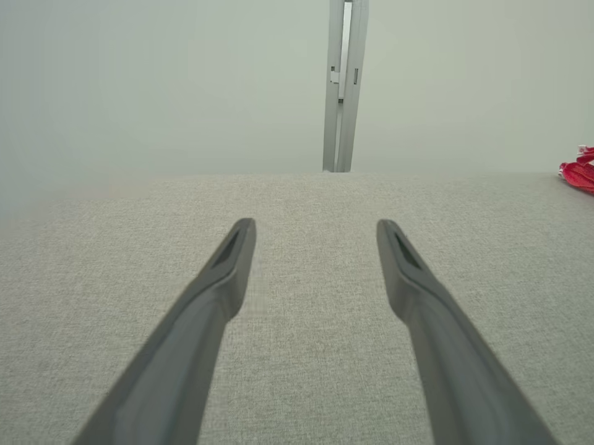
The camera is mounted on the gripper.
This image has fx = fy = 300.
From where the picture was taken, the spot at pixel (138, 174) is about 80.3 cm away.
The depth gap between the spot at pixel (47, 379) and the farther spot at pixel (268, 68) is 48.4 cm.
From the lens, the spot at pixel (507, 93) is about 74.5 cm away.
